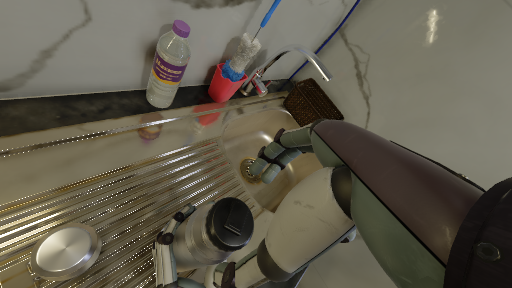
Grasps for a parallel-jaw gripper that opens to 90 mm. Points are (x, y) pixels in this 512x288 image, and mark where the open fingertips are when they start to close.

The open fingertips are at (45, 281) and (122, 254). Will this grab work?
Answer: No

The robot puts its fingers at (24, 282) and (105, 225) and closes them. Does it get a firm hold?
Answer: Yes

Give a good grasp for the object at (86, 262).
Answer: [[29, 286], [101, 223]]

